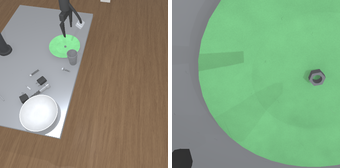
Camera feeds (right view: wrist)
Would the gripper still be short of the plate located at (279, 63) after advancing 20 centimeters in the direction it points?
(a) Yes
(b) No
(b) No
